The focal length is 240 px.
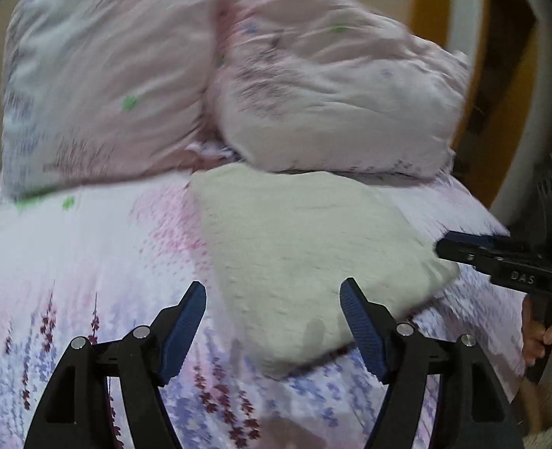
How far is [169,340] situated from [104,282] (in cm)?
16.2

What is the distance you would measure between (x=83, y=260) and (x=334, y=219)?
26.2 centimetres

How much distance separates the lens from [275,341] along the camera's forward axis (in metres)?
0.131

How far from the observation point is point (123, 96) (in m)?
0.225

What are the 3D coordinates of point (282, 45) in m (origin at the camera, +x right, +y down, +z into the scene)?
(0.010, -0.255, 0.268)

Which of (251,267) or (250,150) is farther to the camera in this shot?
(250,150)

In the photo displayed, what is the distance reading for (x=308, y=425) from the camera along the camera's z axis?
0.118 metres

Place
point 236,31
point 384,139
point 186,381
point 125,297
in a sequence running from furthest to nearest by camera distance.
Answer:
1. point 384,139
2. point 236,31
3. point 125,297
4. point 186,381

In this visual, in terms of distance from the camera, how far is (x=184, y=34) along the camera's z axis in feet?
0.743

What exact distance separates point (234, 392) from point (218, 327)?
0.054 metres

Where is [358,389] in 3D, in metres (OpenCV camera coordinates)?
(0.063, 0.127, 0.142)

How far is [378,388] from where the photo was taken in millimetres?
143

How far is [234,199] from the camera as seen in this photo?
21.8cm

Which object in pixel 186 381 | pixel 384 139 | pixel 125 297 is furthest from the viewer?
pixel 384 139

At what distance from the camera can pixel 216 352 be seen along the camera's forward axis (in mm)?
153

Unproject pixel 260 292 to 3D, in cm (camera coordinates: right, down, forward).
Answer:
(-1.0, 4.4, 15.0)

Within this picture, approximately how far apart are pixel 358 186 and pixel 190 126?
0.259 m

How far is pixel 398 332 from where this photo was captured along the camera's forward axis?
7.0 centimetres

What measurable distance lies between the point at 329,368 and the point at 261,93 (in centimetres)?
32.7

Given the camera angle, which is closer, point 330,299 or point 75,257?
point 330,299

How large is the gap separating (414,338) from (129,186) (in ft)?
1.165

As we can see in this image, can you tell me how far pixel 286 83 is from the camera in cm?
28.5

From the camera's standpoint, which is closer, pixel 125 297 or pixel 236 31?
pixel 125 297
